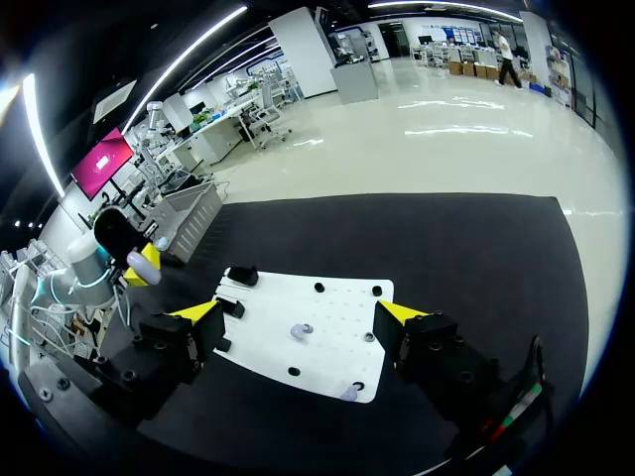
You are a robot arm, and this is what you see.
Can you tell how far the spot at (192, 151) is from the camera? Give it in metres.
3.702 metres

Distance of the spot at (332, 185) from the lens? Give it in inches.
67.2 inches

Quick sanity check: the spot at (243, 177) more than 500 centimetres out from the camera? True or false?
False

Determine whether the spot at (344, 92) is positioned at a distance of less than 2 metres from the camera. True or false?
False

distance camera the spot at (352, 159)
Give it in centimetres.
187.2 centimetres

